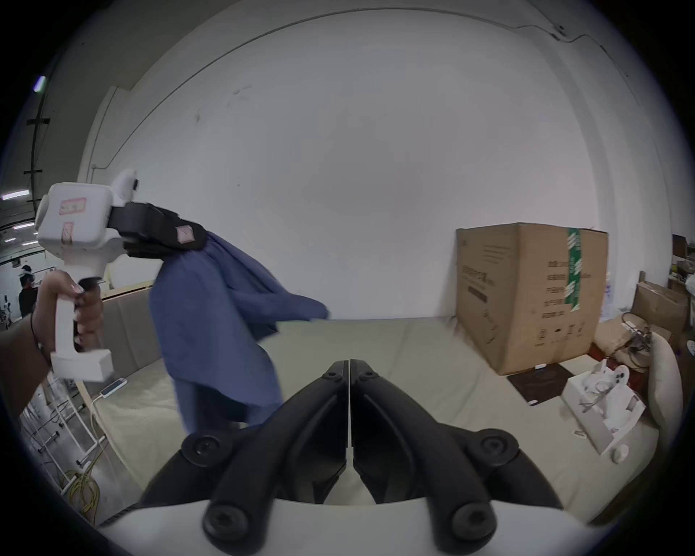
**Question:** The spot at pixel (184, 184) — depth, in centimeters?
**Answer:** About 130.1 centimeters.

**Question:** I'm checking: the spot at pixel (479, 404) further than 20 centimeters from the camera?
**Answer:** Yes.

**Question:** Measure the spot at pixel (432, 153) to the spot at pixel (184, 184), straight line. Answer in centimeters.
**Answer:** That's roughly 195.1 centimeters.

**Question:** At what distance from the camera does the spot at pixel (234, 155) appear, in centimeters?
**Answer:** Maybe 118.0 centimeters.

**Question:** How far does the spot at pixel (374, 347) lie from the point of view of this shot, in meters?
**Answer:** The camera is 0.849 meters from the spot at pixel (374, 347).

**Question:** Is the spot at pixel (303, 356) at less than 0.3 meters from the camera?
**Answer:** No.

